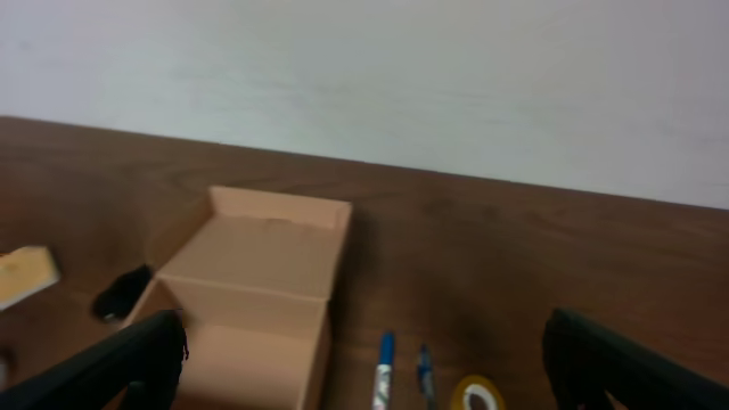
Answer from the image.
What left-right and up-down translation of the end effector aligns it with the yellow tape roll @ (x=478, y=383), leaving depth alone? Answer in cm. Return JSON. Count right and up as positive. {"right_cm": 12.8, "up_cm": -27.6}
